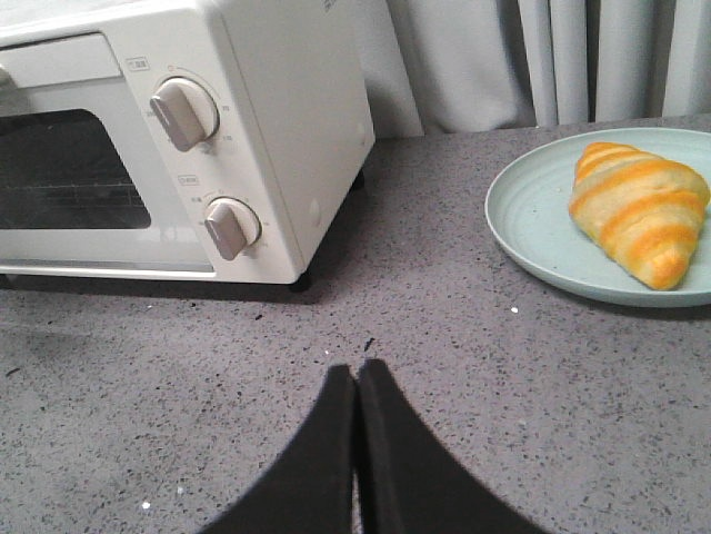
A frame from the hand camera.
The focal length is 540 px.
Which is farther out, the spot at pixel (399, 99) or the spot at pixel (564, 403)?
That would be the spot at pixel (399, 99).
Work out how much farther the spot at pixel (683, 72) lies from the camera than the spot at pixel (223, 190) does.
144 millimeters more distance.
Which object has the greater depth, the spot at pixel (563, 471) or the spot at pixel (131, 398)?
I think the spot at pixel (131, 398).
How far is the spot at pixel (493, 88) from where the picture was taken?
554 millimeters from the camera.
